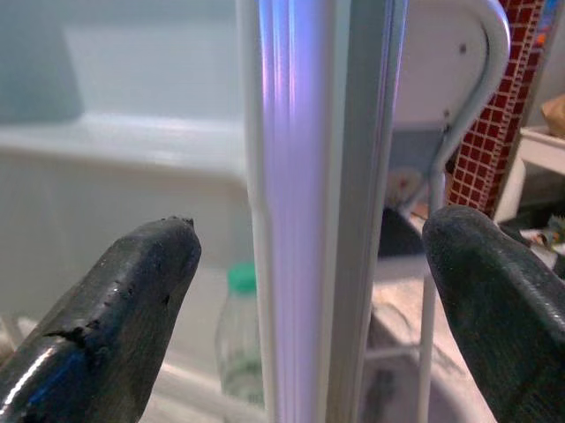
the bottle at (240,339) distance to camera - 0.323 m
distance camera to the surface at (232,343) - 0.331 m
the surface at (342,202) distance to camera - 0.253 m
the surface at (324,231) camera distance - 0.245 m
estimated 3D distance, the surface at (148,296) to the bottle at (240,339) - 0.274 m
